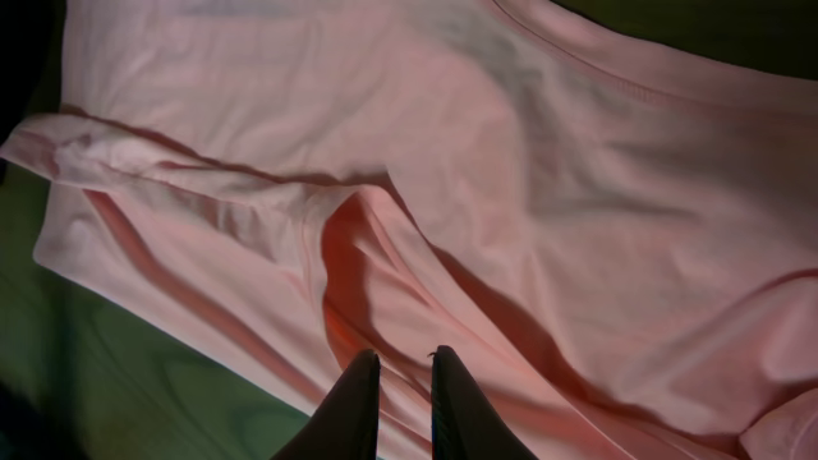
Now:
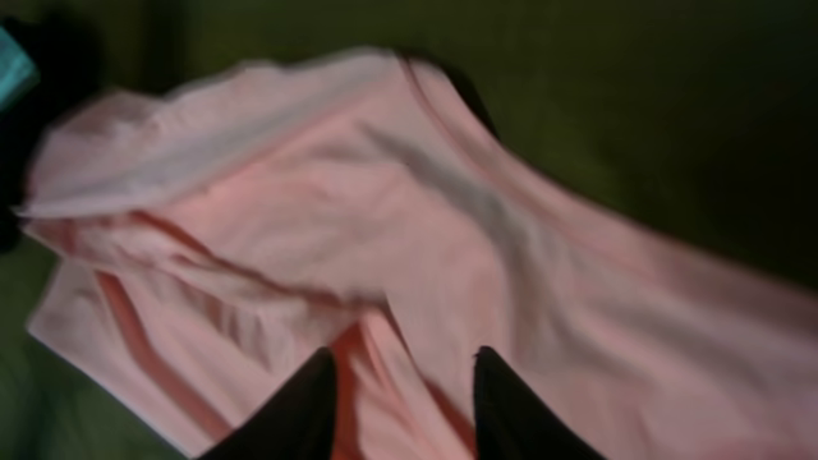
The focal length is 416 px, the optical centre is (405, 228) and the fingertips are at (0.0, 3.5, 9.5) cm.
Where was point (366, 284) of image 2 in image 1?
[363, 157]
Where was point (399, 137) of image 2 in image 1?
out of view
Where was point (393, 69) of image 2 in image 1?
out of view
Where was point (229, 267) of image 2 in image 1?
[217, 164]
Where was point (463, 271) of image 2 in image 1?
[467, 125]
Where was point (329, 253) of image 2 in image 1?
[321, 131]
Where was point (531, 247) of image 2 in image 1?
[545, 86]
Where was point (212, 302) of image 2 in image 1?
[206, 201]
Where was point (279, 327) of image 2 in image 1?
[276, 214]
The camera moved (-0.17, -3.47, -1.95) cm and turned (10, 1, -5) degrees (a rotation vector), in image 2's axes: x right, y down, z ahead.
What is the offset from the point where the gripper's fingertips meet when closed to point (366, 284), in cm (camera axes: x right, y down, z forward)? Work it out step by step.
In image 1: (363, 157)
Lens distortion: small
Corrected for the turn = (363, 157) rotated by (-10, -1, 5) degrees = (359, 226)
Parallax in y = 226 - 284 = -58 px
Pixels from centre = 226 - 228 = -2 px
Depth = (focal length · move down - pixels from centre · move ahead) / parallax = (416 · (-3.47) - (-2) · (-1.95)) / (-58) = (-1443.52 - 3.9) / (-58) = -1447.42 / (-58) = 25.0 cm
Right of the camera = (x - centre x) · depth / focal length = (366 - 405) · 25.0 / 416 = -2.3 cm
Down from the camera = (y - centre y) · depth / focal length = (284 - 228) · 25.0 / 416 = 3.4 cm
Offset = (right, down, depth) - fingertips = (-2.3, 3.4, 25.0) - (0.0, 3.5, 9.5) = (-2.3, -0.1, 15.5) cm
Between the fingers? no
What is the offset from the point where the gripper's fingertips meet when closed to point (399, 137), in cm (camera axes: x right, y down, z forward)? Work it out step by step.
In image 1: out of view, so can't triangulate
Depth ≈ 25.9 cm
Right of the camera = (x - centre x) · depth / focal length = (399 - 405) · 25.9 / 416 = -0.4 cm
Down from the camera = (y - centre y) · depth / focal length = (137 - 228) · 25.9 / 416 = -5.7 cm
Offset = (right, down, depth) - fingertips = (-0.4, -5.7, 25.9) - (0.0, 3.5, 9.5) = (-0.4, -9.2, 16.4) cm
Between the fingers? no
